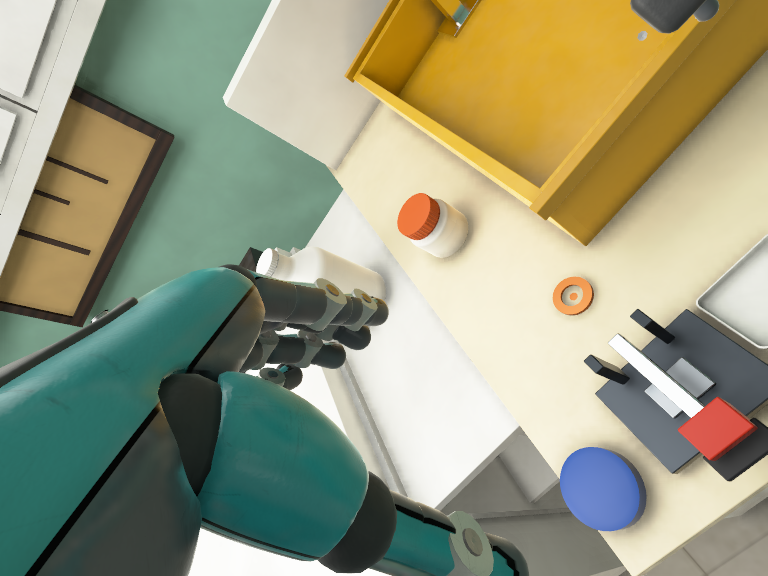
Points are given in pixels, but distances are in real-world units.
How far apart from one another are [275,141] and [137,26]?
0.721 metres

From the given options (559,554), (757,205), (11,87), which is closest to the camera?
(757,205)

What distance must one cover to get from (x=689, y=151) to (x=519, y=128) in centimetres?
34.8

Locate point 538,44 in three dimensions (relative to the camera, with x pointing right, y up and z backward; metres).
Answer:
(0.357, 0.563, -0.971)

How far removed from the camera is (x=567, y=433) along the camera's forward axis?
0.687 meters

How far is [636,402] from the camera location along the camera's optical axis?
0.610 m

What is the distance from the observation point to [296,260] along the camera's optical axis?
1.071 meters

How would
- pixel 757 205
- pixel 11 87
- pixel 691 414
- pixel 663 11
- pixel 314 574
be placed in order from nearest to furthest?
pixel 663 11 → pixel 691 414 → pixel 757 205 → pixel 314 574 → pixel 11 87

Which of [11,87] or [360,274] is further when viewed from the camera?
[11,87]

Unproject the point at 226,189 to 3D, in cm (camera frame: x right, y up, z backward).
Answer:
(-84.6, 52.9, -225.8)

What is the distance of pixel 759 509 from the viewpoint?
1182 mm

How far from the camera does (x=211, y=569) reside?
1272mm

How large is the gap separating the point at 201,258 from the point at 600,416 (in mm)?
2292

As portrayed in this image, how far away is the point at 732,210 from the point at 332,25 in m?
1.172

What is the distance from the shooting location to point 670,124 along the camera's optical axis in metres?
0.657

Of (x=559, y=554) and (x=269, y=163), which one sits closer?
(x=559, y=554)

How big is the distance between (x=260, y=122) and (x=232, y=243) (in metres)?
1.219

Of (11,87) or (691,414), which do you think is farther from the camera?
(11,87)

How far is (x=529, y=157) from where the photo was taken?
35.08 inches

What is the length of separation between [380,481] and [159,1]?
222.6 cm

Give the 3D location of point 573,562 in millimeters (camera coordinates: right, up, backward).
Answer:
(504, -730, -1119)

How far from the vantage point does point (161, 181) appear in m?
2.111

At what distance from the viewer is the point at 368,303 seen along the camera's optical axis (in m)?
0.127
